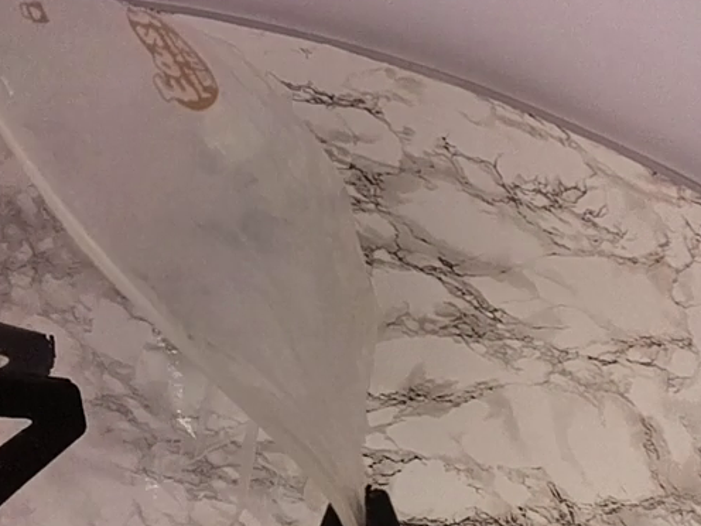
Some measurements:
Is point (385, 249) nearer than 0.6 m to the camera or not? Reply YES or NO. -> YES
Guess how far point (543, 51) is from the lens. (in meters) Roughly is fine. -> About 0.41 m from the camera.
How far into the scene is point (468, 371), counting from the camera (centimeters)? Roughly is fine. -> It's about 36 cm away.
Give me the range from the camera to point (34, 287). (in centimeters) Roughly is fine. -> It's 35 cm away.
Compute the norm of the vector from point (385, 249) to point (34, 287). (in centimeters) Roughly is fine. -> Close to 30 cm.
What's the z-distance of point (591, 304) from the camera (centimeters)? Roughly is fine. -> Maybe 38 cm.
